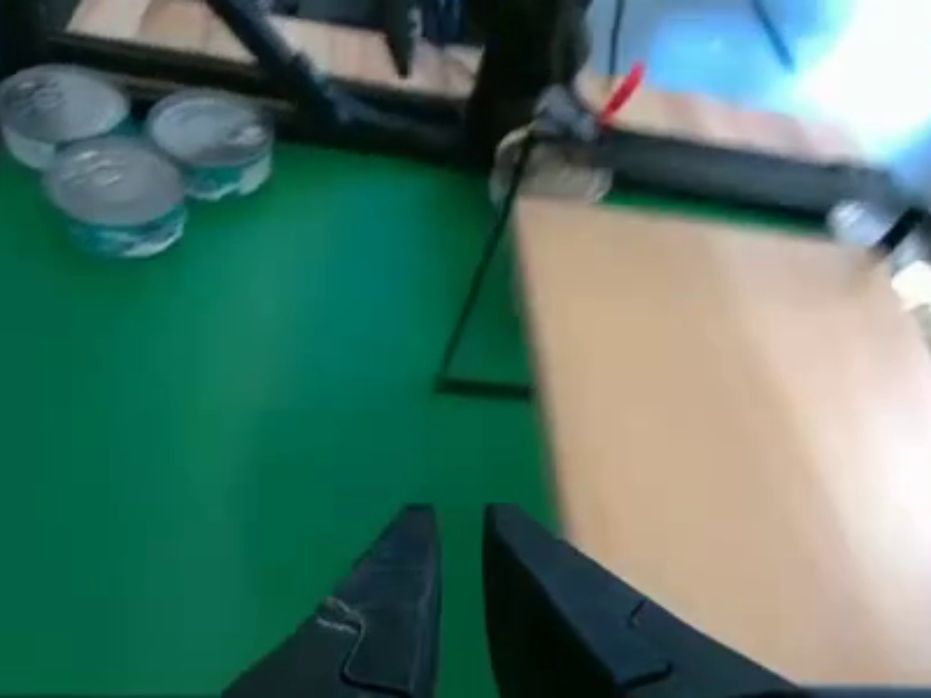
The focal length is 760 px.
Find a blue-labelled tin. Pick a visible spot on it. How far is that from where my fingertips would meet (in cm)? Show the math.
Where the fingertips would meet: at (477, 548), depth ≈ 10.9 cm
Blue-labelled tin: at (115, 187), depth ≈ 47.6 cm
Forward = object depth − fingertip depth = 47.6 − 10.9 = 36.7 cm
Right of the fingertips ≈ -19.2 cm
Down from the fingertips ≈ -16.4 cm
Distance = √(forward² + right² + down²) = √(36.7² + (-19.2)² + (-16.4)²) = 44.5 cm
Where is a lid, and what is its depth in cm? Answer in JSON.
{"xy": [59, 103], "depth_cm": 51.3}
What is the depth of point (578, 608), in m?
0.073
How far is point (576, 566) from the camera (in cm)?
8.4
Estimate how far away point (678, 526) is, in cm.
26.2
